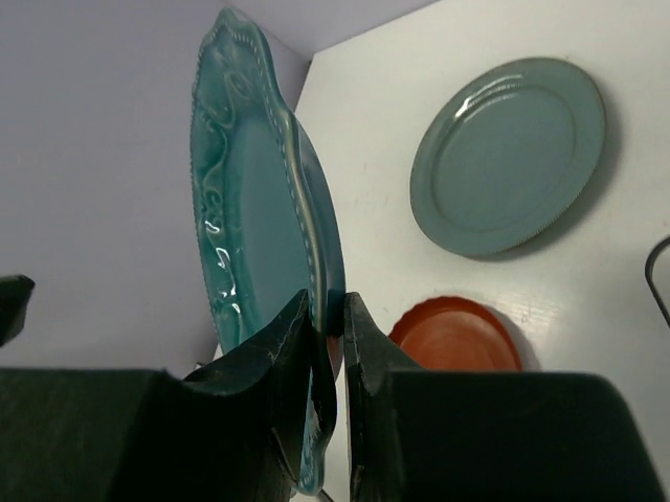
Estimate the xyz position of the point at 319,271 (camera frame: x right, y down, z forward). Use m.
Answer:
(-0.007, 0.007, 0.124)

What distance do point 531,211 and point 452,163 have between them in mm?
125

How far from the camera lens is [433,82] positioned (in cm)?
56.4

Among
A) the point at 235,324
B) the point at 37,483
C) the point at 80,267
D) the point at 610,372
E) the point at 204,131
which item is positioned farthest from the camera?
the point at 80,267

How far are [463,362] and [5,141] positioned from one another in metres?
0.751

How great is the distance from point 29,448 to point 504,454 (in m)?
0.035

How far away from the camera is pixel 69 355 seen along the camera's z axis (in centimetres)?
73.5

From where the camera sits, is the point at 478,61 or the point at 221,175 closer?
the point at 221,175

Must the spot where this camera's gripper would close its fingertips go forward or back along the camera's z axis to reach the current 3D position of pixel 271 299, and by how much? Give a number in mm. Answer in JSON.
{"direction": "forward", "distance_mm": 76}

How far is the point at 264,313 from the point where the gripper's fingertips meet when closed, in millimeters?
96

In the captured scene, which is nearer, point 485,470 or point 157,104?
point 485,470

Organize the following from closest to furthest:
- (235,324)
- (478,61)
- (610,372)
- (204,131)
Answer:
(204,131)
(235,324)
(610,372)
(478,61)

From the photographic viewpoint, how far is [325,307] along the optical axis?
124 millimetres

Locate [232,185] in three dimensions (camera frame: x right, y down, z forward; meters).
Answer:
(-0.063, -0.036, 0.234)

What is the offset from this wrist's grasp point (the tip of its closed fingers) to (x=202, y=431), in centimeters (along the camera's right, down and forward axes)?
(-1.0, 0.1, -10.4)

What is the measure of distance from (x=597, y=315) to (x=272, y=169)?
292 millimetres

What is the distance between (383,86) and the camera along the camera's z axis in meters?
0.654

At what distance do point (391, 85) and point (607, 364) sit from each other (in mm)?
491

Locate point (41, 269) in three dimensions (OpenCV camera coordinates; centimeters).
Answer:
(-51.8, 3.7, 69.5)

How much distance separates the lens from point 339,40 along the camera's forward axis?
80.2 cm

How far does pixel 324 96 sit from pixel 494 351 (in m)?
0.599

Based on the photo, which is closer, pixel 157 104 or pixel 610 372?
pixel 610 372

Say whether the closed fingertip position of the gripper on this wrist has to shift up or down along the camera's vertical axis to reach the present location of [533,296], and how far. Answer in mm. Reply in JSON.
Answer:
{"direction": "down", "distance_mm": 26}

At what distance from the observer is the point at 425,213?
0.487 metres

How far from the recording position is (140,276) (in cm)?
79.0

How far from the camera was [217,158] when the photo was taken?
0.757ft

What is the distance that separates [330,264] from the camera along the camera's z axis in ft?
0.416
